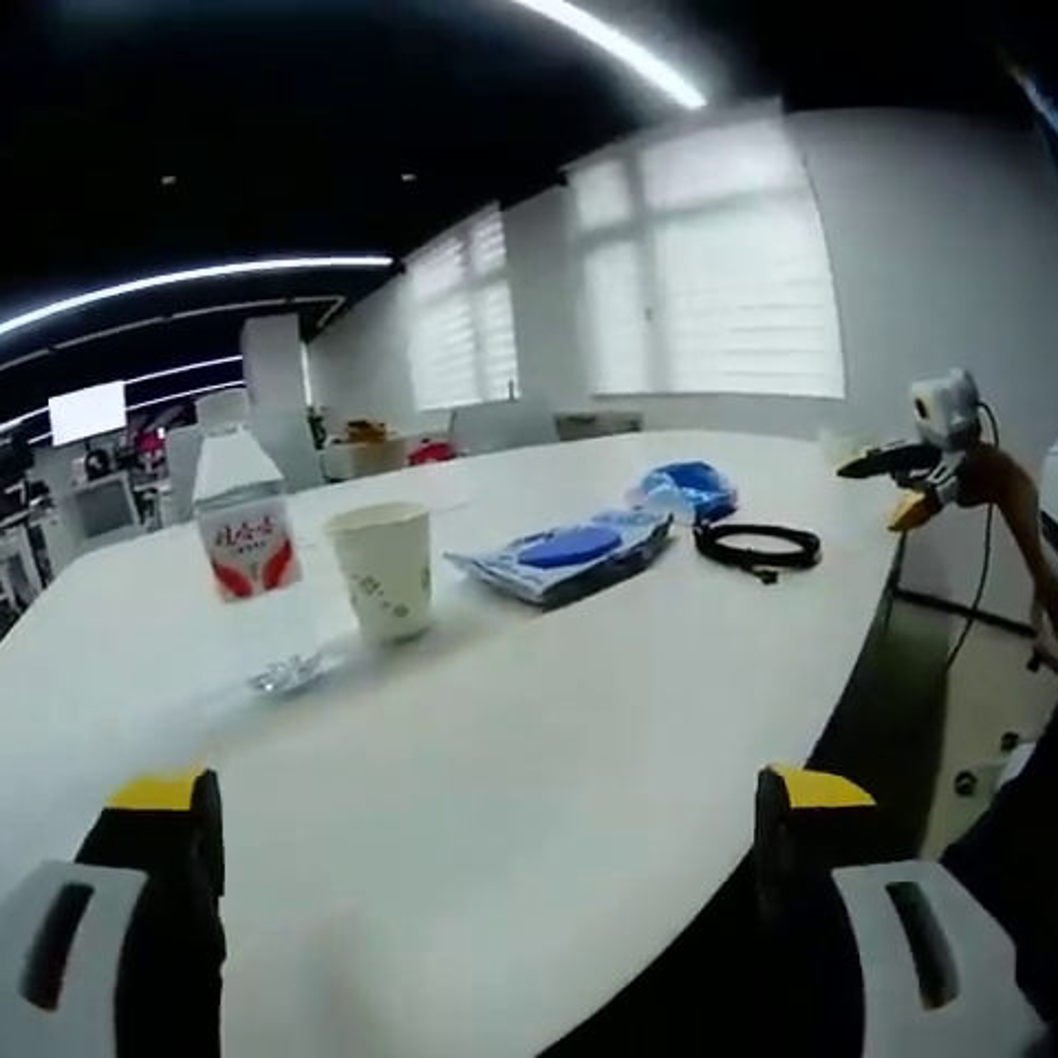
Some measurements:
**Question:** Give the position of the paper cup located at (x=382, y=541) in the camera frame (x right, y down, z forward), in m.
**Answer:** -0.070, -0.012, 0.274

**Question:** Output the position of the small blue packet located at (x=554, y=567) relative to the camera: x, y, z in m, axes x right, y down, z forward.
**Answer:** 0.045, 0.005, 0.377

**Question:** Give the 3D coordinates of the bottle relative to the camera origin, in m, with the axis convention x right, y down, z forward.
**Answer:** -0.135, -0.039, 0.215

